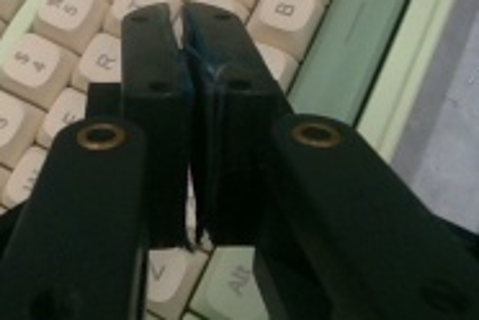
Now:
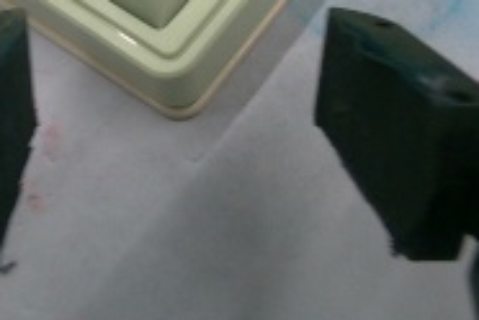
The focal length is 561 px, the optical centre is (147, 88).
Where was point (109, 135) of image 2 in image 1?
out of view
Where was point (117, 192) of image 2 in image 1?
out of view
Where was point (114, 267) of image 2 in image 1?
out of view
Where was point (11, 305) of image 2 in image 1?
out of view
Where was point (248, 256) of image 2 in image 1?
out of view
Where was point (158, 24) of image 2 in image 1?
out of view
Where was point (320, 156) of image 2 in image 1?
out of view
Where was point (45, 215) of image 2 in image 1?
out of view
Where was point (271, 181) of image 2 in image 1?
out of view
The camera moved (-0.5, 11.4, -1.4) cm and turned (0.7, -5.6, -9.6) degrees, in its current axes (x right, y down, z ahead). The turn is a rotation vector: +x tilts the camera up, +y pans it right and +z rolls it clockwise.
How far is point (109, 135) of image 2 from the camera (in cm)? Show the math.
Same point in image 1: out of view, so can't triangulate
Depth by eye ≈ 14.2 cm
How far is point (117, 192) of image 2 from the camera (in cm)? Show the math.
Same point in image 1: out of view, so can't triangulate
Depth by eye ≈ 13.5 cm
